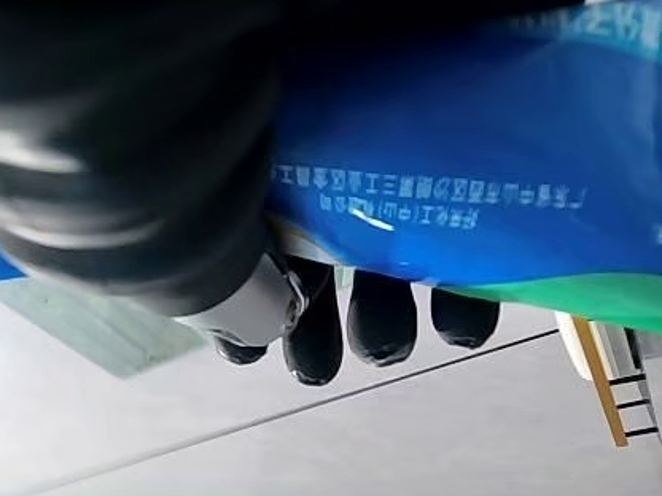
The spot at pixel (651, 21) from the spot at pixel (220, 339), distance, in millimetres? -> Somewhere around 102 millimetres.
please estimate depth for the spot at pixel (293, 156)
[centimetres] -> 10 centimetres, roughly.
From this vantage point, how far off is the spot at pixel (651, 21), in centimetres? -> Looks like 8 centimetres.
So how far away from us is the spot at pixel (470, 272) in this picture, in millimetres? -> It's roughly 93 millimetres from the lens.
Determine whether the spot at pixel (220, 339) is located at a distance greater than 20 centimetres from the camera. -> No.
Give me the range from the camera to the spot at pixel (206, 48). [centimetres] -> Looks like 7 centimetres.
